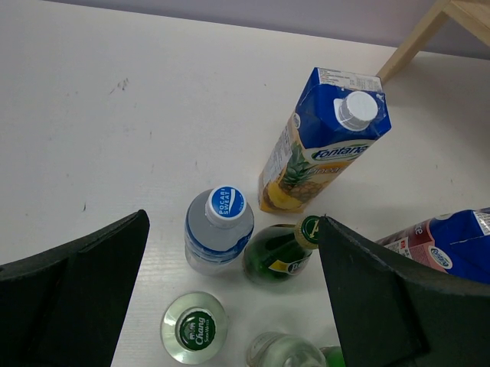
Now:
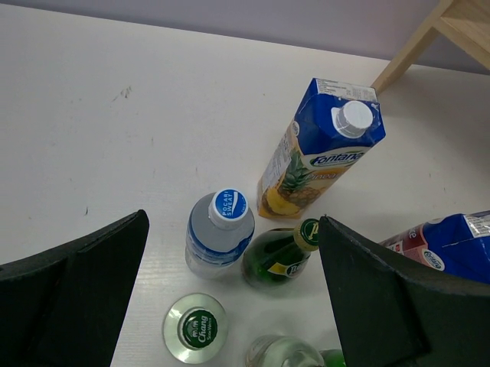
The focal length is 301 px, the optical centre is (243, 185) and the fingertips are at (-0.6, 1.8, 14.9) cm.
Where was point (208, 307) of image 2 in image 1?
[206, 307]
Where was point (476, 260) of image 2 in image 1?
[486, 258]
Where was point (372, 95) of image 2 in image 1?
[377, 84]
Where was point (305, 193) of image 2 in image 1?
[307, 188]
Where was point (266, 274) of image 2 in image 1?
[267, 270]
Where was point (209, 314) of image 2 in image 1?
[206, 315]
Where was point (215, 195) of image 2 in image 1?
[211, 192]
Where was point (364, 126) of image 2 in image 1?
[369, 118]
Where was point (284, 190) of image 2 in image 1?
[285, 185]
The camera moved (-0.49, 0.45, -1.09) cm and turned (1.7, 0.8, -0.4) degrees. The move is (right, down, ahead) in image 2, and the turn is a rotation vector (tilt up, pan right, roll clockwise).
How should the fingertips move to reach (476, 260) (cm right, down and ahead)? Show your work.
In image 1: (486, 258)
Lens distortion: small
Without the rotation = (486, 258) rotated by (-1.7, -0.8, 0.4) degrees = (480, 268)
Shift in y = 268 - 260 = 8 px, too small to triangulate
Depth by eye: about 24.6 cm
Right of the camera: about 19.3 cm
Down from the camera: about 6.2 cm
Offset = (right, down, depth) - fingertips = (19.3, 6.2, 24.6) - (-0.6, 1.8, 14.9) = (19.9, 4.4, 9.7) cm
Between the fingers? no
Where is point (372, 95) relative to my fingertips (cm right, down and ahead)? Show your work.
In image 1: (377, 84)
Lens distortion: small
Without the rotation = (377, 84) rotated by (-1.7, -0.8, 0.4) degrees = (371, 95)
Shift in x = 371 - 372 = -1 px, too small to triangulate
Depth by eye: about 29.0 cm
Right of the camera = (x - centre x) * depth / focal length = (372 - 243) * 29.0 / 301 = 12.4 cm
Down from the camera = (y - centre y) * depth / focal length = (95 - 185) * 29.0 / 301 = -8.7 cm
Offset = (right, down, depth) - fingertips = (12.4, -8.7, 29.0) - (-0.6, 1.8, 14.9) = (13.0, -10.5, 14.1) cm
Between the fingers? no
